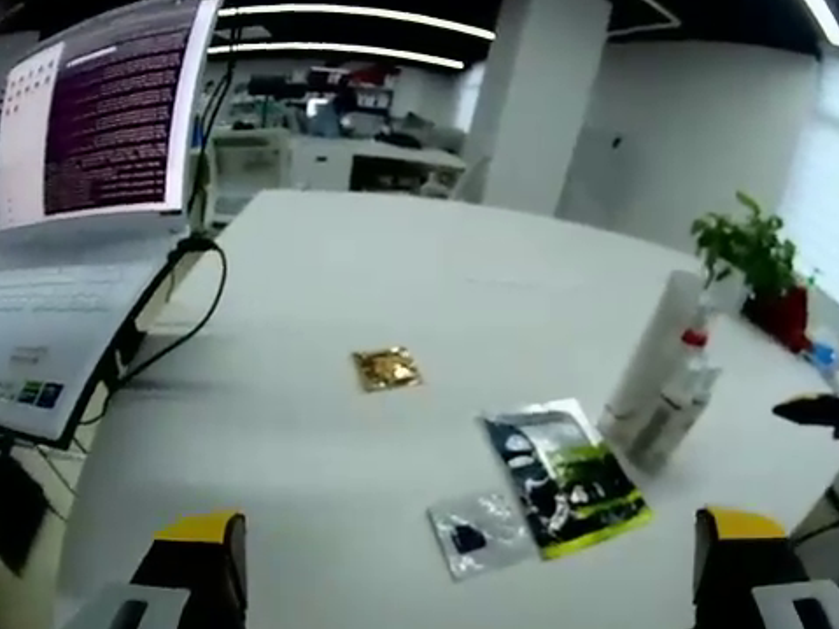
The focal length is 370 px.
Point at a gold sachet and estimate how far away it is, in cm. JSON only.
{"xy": [386, 368], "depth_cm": 38.6}
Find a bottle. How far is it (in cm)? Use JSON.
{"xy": [685, 388], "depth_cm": 28.6}
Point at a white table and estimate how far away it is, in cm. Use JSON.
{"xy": [428, 279], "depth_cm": 59.9}
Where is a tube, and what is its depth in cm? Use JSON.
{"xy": [655, 346], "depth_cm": 30.1}
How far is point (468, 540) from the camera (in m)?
0.24
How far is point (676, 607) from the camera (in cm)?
20.7
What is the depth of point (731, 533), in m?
0.07
